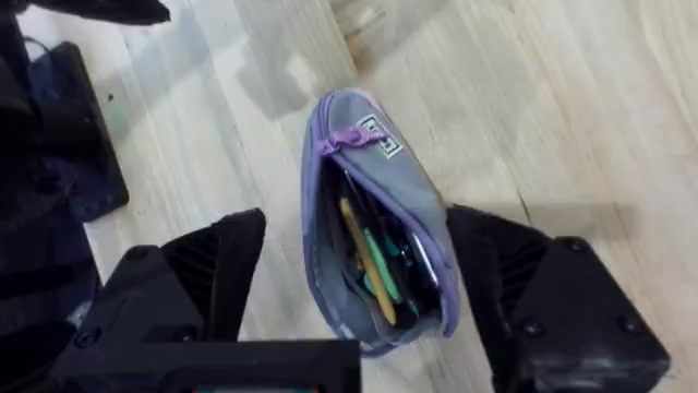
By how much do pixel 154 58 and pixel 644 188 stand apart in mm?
492

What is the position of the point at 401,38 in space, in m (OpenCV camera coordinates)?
(0.045, -0.142, 0.374)

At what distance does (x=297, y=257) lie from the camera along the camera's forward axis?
0.40 metres

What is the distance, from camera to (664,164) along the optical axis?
32.1cm

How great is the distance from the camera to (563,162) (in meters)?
0.34

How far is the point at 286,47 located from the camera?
402mm

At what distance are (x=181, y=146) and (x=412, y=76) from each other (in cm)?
25.4

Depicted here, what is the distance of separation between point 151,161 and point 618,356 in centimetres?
45.3

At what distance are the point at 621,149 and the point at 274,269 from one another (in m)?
0.33

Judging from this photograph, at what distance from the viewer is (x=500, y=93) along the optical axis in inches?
13.88

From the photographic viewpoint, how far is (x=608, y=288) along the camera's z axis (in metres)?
0.12

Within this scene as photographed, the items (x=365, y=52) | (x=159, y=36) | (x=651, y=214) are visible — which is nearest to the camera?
(x=651, y=214)

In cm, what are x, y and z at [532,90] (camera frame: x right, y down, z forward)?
(15.5, -8.7, 34.6)

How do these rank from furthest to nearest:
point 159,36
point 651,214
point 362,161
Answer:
point 159,36, point 651,214, point 362,161

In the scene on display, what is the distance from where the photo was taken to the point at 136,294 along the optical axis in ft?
0.41

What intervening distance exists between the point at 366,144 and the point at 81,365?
0.24 m

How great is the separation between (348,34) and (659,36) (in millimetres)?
262

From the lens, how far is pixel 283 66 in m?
0.40

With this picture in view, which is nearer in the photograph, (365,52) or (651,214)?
(651,214)

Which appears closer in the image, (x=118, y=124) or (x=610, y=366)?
(x=610, y=366)

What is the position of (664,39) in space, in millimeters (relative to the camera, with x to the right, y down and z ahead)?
(251, -122, 322)

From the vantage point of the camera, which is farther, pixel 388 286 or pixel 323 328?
pixel 323 328

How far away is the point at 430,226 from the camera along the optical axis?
0.931ft
